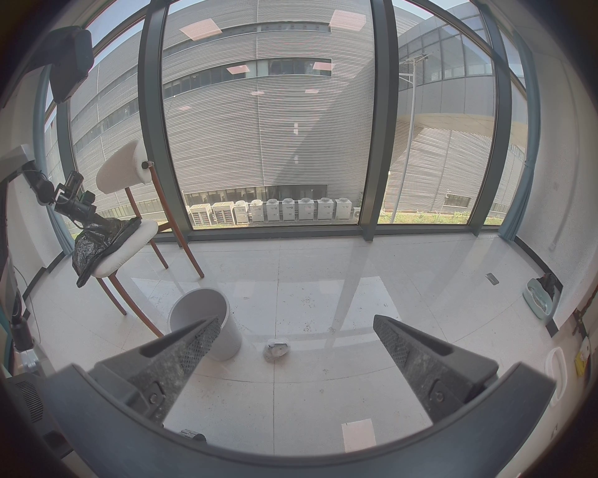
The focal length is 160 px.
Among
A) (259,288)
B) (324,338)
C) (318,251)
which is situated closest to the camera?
(324,338)

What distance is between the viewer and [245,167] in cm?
98.6

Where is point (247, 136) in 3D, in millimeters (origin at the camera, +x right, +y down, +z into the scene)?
(-314, -658, 878)

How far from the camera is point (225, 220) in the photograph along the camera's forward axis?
1.176m

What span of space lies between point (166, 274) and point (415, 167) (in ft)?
6.480

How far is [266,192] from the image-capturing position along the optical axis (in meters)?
1.088

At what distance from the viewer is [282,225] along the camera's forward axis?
1.224m

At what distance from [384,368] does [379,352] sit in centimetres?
7.2

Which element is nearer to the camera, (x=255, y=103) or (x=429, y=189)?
(x=255, y=103)

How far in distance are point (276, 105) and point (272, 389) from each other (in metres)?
1.389

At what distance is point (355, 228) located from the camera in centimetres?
119.1

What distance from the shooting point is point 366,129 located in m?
0.883

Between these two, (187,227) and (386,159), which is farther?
(187,227)

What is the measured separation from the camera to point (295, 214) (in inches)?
46.45

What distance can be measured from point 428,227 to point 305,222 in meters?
1.161

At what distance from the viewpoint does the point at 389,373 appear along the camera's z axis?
0.462 meters

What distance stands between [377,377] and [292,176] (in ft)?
3.829

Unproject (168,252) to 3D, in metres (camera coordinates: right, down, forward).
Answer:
(-0.993, 0.085, 1.040)

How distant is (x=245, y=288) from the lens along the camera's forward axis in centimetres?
81.3

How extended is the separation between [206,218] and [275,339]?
1035 millimetres

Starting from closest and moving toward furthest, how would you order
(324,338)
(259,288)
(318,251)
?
1. (324,338)
2. (259,288)
3. (318,251)

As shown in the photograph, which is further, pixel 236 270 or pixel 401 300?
pixel 236 270

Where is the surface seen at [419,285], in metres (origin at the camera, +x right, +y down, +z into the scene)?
(0.720, 0.262, 0.787)
